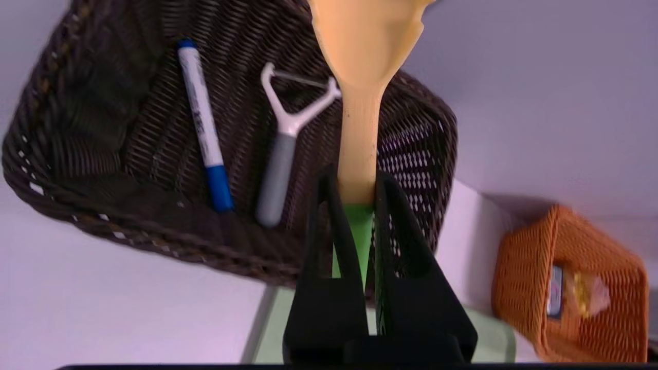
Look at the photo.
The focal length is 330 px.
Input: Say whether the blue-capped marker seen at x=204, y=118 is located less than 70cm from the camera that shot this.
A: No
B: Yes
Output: B
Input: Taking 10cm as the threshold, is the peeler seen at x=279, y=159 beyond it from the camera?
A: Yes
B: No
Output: A
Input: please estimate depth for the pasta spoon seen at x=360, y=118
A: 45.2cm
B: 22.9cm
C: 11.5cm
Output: C
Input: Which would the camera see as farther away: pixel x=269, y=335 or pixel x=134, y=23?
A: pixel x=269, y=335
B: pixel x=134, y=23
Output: A
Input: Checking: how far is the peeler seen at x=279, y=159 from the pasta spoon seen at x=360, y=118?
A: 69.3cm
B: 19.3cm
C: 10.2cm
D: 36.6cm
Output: B
